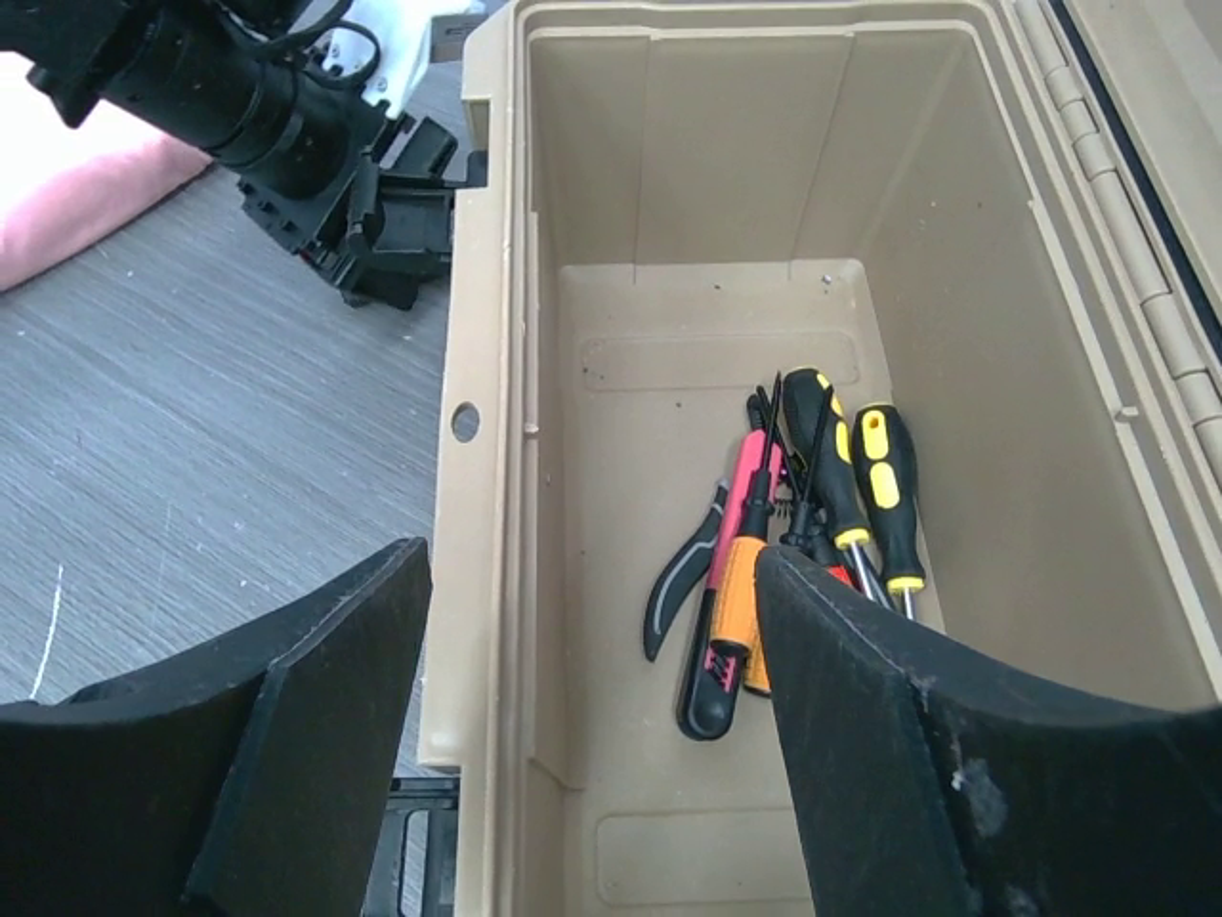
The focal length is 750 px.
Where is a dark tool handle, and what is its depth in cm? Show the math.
Pixel: (690, 564)
Edge pixels: (643, 640), (725, 504)
Size in the image = sqrt((725 - 643)^2 + (640 - 504)^2) = 159 px
Physical size ≈ 8.3 cm
Distance = focal length * physical size / size in the image = 750 * 8.3 / 159 = 39.2 cm
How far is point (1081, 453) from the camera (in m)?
0.270
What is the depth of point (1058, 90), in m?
0.303
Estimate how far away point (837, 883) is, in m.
0.100
